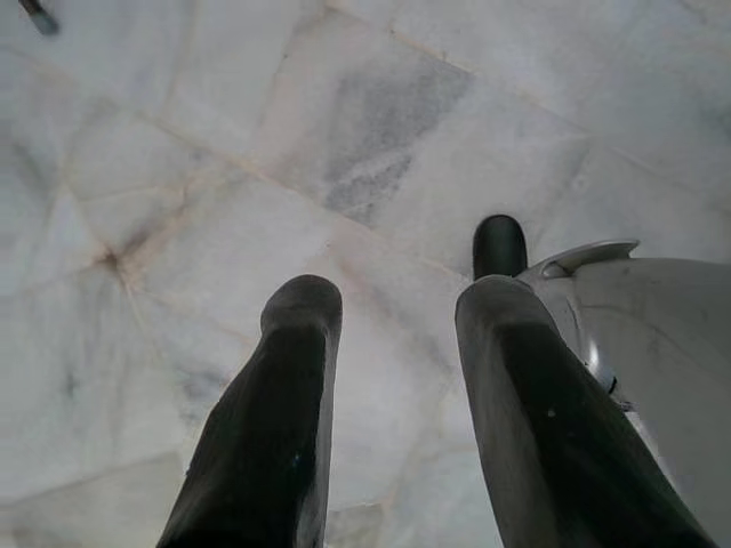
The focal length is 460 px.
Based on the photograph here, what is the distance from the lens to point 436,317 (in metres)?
0.623

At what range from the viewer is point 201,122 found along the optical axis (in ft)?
2.124

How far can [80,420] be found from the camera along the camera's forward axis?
0.693 meters

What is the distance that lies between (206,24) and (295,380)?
2.303ft

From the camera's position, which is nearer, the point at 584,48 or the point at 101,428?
the point at 584,48

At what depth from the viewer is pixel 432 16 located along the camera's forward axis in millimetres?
596

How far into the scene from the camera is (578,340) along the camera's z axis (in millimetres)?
256

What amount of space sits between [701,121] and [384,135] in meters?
0.402

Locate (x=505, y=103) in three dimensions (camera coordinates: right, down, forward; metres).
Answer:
(0.184, -0.222, 0.597)

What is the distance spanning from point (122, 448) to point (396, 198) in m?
0.555

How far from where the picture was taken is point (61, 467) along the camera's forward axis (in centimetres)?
70.5

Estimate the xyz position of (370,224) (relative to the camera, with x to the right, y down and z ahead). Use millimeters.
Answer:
(9, -67, 621)

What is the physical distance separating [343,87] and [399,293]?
0.951ft

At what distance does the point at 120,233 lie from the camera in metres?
0.665

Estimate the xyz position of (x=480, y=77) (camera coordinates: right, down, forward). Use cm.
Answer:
(15.2, -25.7, 59.8)

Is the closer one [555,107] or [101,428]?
[555,107]

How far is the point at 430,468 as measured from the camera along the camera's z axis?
643 millimetres

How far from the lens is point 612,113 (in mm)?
589

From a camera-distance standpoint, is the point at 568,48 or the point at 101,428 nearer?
the point at 568,48

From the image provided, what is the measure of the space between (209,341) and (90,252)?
221 millimetres

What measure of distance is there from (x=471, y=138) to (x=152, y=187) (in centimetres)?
44.7
